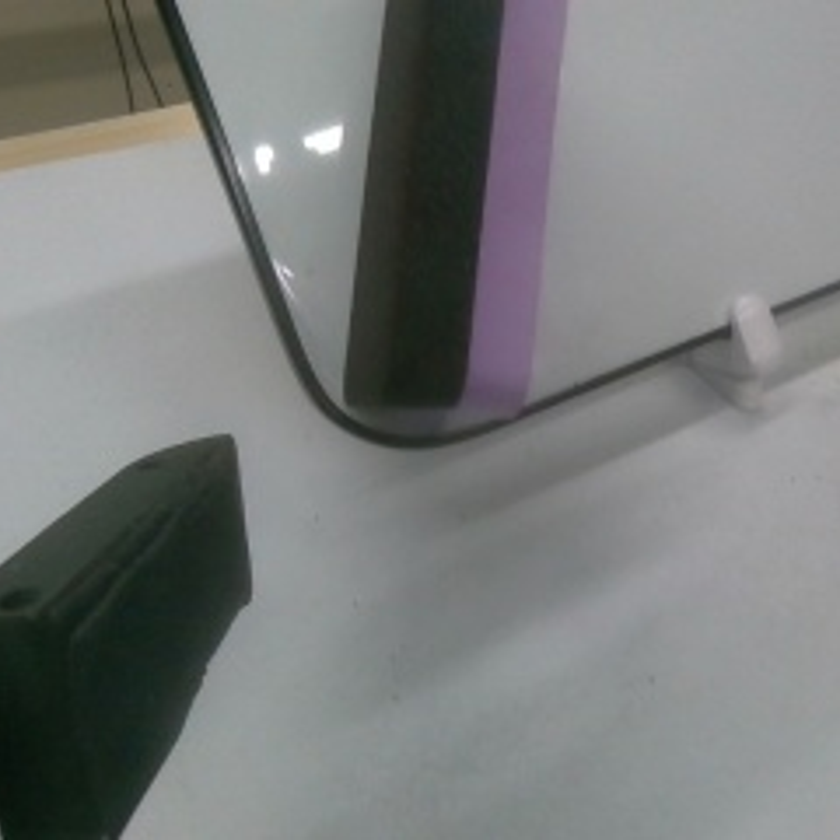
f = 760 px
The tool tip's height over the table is 8.0 centimeters.
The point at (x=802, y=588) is 0.0 centimeters above the table.
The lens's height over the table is 16.6 centimeters.
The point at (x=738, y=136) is 6.5 centimeters above the table.
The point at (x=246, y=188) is 8.0 centimeters above the table.
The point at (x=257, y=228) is 7.3 centimeters above the table.
